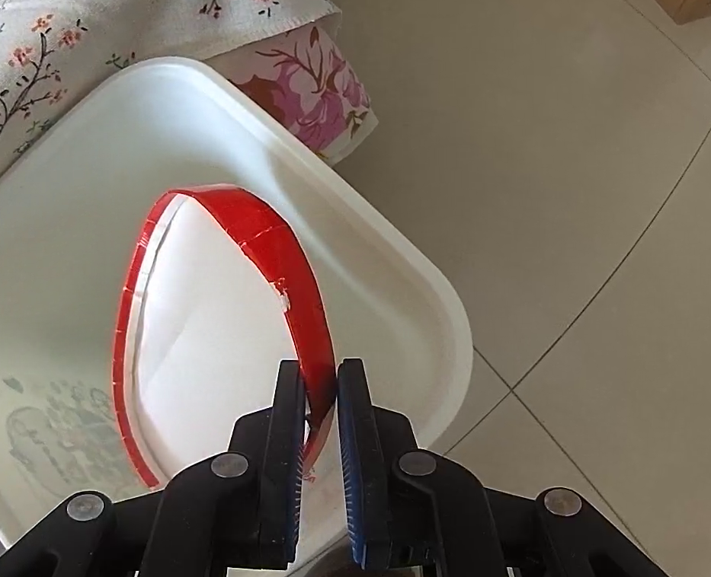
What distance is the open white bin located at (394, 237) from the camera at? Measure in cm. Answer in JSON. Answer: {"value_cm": 17.8}
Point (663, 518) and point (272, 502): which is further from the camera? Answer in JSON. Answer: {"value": "point (663, 518)"}
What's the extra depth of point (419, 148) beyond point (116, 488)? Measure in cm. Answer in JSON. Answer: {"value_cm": 24.8}
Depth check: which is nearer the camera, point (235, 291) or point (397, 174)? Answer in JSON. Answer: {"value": "point (235, 291)"}
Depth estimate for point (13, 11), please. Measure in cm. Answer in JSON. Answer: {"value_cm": 15.1}
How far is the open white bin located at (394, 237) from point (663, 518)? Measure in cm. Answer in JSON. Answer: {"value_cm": 48.4}
